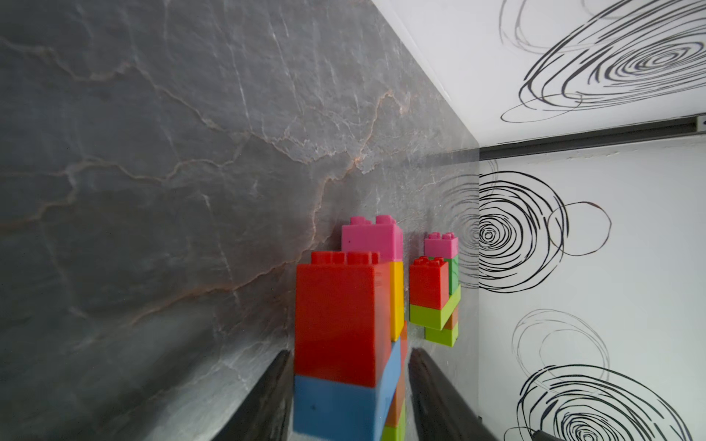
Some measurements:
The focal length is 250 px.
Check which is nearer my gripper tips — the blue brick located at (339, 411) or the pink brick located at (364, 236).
blue brick
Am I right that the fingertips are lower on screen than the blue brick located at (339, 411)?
no
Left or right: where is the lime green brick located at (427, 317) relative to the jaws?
right
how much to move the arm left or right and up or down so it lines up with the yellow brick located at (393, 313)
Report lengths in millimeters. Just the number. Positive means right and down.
[20, 0]
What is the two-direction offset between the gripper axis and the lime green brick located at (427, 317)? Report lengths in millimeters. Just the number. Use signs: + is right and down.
[74, 97]
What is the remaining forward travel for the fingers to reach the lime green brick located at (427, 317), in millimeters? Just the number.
112
